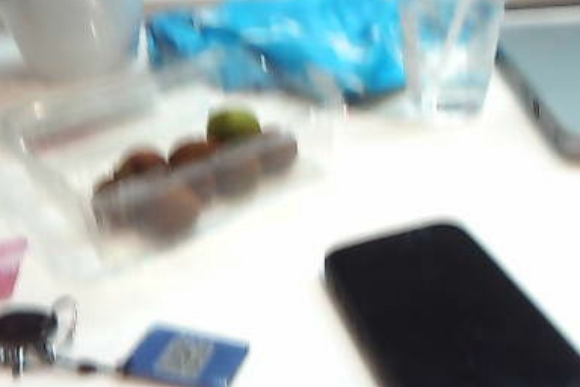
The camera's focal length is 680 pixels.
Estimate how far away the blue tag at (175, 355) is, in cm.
31.7
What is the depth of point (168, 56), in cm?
59.9
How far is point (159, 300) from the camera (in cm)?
34.4
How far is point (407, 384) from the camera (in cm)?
27.9
